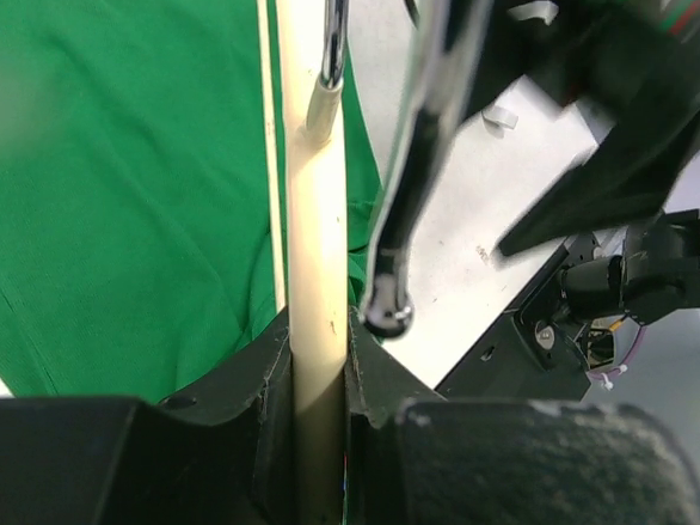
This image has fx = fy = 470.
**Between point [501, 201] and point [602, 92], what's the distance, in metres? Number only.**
0.303

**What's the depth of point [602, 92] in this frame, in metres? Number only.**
0.215

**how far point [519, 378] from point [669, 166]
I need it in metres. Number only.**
0.305

